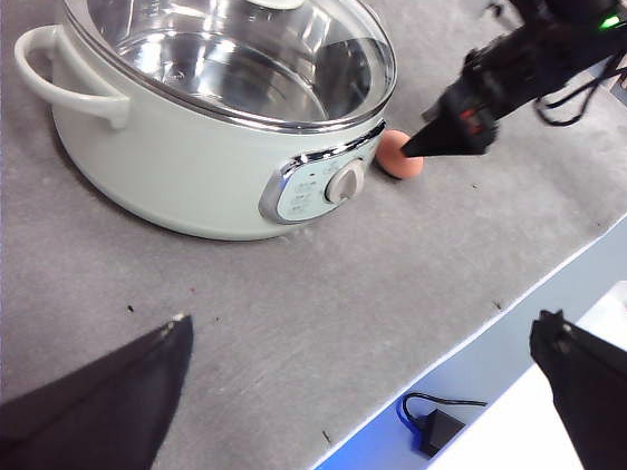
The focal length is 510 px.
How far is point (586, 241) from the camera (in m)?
0.616
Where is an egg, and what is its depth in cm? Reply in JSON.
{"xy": [399, 166], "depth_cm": 52.5}
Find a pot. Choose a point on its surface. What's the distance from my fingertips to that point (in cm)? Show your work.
Where the fingertips would meet: at (364, 329), depth ≈ 13.3 cm
Pot: at (234, 133), depth ≈ 30.1 cm
Ahead = object depth - fingertip depth = 30.1 - 13.3 = 16.8 cm
Right of the fingertips ≈ -7.7 cm
Down from the fingertips ≈ -8.3 cm
Distance = √(ahead² + right² + down²) = √(16.8² + (-7.7)² + (-8.3)²) = 20.3 cm
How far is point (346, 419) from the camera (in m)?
0.358
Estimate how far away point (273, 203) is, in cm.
35.3
